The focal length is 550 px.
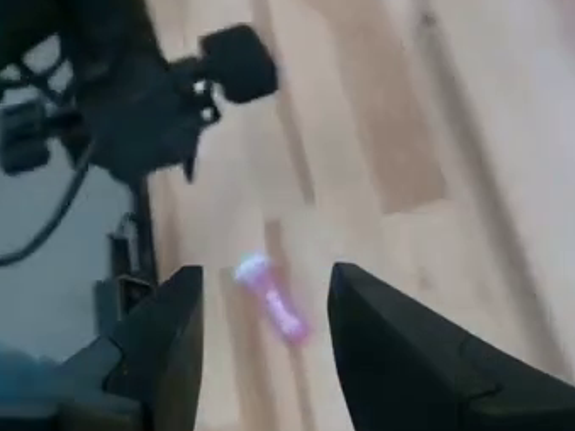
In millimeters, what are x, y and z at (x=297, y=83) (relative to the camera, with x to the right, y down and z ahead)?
(7, -107, 447)

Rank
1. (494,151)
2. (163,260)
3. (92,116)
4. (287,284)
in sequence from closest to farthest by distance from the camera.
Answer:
(92,116) < (494,151) < (287,284) < (163,260)

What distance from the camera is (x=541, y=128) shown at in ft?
1.055

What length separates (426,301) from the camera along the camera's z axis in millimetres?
361

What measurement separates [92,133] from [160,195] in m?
0.181

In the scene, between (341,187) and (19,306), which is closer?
(341,187)

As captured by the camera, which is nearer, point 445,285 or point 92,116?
point 92,116

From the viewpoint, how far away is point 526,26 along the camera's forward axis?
34.1 cm

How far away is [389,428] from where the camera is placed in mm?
81

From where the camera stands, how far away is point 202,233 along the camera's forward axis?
439mm

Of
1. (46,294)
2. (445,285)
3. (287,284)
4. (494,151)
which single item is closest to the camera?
(494,151)

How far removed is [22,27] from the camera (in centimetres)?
24.5

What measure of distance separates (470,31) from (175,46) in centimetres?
27.7

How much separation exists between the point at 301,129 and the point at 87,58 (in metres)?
0.195

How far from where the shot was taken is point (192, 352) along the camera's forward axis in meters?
0.088

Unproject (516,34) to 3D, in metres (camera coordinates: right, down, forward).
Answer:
(0.135, -0.108, 0.343)

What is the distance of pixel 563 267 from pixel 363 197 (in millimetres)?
137

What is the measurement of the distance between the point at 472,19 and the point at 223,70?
6.29 inches

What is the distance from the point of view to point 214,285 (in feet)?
1.381

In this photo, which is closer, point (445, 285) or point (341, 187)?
point (445, 285)

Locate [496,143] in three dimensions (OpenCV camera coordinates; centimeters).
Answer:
(11.7, -4.2, 32.9)

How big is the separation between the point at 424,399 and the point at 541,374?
0.044ft

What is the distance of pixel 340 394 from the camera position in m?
0.363
